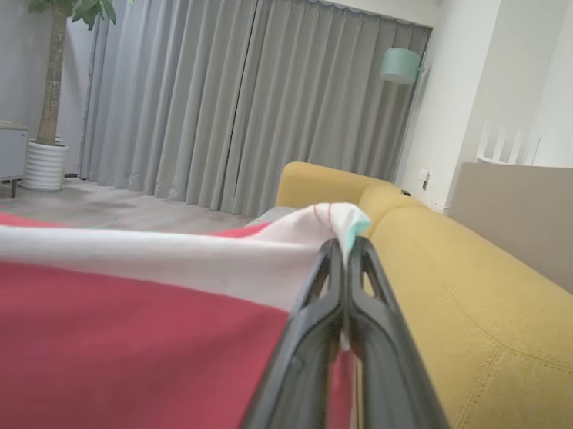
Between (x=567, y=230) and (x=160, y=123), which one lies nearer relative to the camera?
(x=567, y=230)

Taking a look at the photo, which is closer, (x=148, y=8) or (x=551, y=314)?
(x=551, y=314)

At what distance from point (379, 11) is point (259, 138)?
158.3cm

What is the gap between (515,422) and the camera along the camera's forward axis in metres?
0.350

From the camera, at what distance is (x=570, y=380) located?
344 mm

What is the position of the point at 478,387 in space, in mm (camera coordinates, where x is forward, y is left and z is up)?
(380, -206, -188)

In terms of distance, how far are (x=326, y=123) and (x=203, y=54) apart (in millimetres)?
1280

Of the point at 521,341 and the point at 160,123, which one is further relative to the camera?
the point at 160,123

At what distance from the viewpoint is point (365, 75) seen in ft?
11.348

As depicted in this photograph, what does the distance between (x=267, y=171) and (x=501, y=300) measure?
332.9 cm

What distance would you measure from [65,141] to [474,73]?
3.445 m

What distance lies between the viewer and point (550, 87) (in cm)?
142.1

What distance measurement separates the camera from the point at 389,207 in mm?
1525

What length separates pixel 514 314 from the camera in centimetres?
41.7

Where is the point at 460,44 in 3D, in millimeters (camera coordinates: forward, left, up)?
(2031, -978, 961)

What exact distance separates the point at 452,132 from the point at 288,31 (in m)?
2.281

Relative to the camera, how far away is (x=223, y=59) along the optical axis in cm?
361.5

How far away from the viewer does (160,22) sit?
3647 mm

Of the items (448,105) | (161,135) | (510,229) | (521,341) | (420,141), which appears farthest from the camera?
(161,135)

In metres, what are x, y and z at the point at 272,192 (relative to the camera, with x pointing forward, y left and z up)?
(3.724, 0.128, 0.209)

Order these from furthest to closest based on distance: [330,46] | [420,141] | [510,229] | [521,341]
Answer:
[330,46]
[420,141]
[510,229]
[521,341]

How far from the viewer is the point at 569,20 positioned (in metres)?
1.368

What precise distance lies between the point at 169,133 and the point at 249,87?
0.882m
